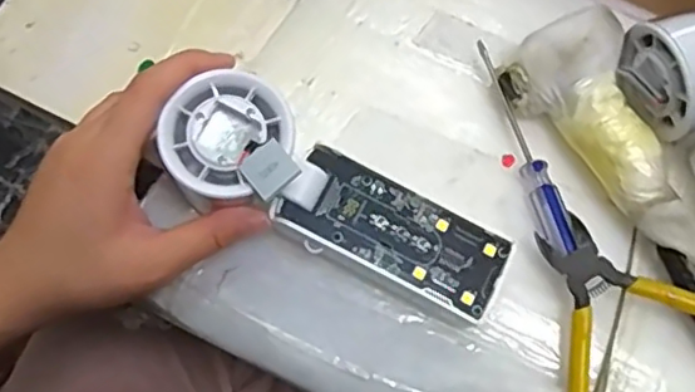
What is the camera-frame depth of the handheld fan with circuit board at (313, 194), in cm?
32.2
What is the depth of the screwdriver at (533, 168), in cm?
36.4
